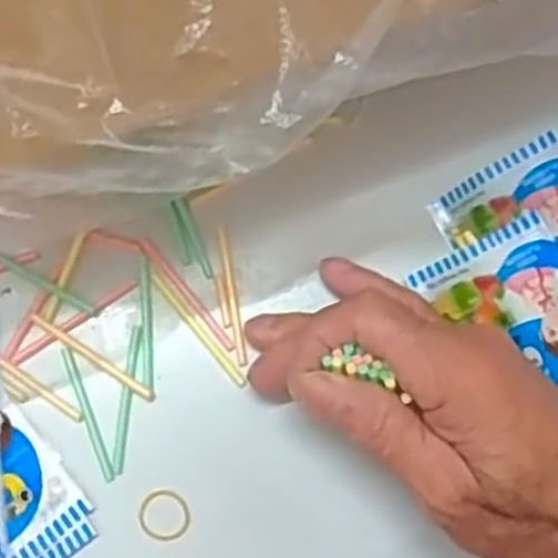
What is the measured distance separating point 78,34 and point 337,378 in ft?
0.485

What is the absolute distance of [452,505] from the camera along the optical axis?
0.998 ft

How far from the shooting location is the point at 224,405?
0.372 m

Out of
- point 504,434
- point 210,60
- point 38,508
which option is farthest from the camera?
point 38,508

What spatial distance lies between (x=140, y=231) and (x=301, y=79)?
0.143 m

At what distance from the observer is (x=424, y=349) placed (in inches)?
11.85

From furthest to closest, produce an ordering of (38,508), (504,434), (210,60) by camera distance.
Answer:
(38,508) → (504,434) → (210,60)

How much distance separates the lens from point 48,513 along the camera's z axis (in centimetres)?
35.9

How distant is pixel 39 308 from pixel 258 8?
177mm

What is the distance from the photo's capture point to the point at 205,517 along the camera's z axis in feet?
1.195

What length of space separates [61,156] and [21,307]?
0.142 metres

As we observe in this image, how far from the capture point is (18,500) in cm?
36.0

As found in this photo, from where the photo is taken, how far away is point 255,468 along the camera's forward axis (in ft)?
1.210

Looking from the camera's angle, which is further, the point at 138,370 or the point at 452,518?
the point at 138,370

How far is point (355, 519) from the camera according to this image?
365 millimetres

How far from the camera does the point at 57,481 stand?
0.361m

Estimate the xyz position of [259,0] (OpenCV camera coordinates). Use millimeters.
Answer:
(-6, -85, 262)

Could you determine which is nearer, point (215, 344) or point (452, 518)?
point (452, 518)

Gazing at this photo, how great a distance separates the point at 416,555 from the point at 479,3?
22.2 centimetres

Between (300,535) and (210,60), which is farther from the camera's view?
(300,535)

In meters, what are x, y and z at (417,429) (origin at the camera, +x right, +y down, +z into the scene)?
(0.048, 0.052, 0.310)

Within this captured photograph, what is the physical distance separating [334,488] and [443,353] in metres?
0.097

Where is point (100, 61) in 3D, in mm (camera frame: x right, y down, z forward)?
(-55, -66, 262)
